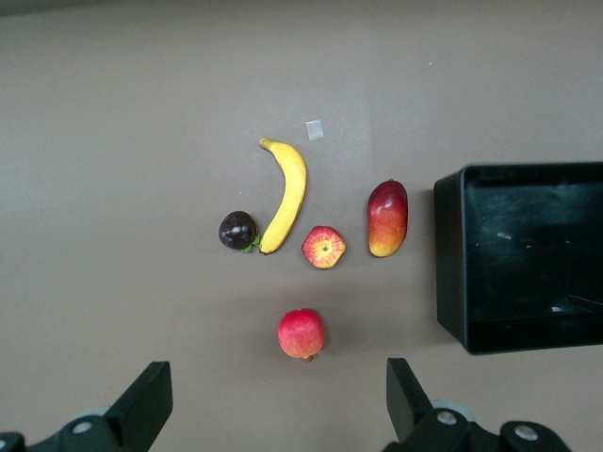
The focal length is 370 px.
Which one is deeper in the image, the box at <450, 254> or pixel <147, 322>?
Pixel <147, 322>
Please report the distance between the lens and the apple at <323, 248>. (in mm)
Approx. 563 mm
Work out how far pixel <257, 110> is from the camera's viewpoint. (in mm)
Approx. 603 mm
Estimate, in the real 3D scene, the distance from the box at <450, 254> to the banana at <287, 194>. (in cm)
Approx. 26.1 cm
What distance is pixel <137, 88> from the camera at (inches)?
Approx. 23.9 in
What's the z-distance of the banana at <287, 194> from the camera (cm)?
Approx. 58.3 cm
